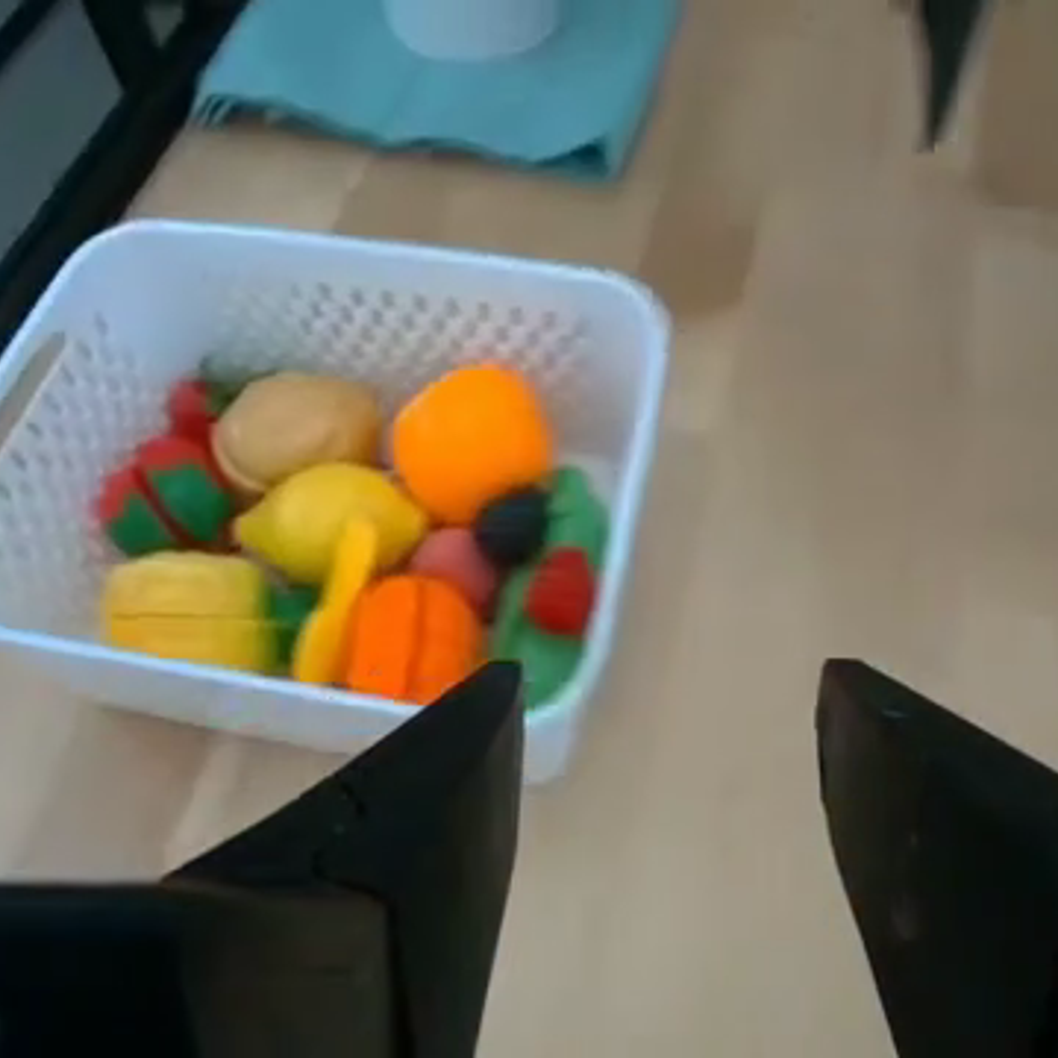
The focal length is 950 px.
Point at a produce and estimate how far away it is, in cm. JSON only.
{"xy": [292, 527], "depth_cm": 30.2}
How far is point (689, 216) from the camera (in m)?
0.425
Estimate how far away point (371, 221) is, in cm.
42.6
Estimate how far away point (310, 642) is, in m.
0.273
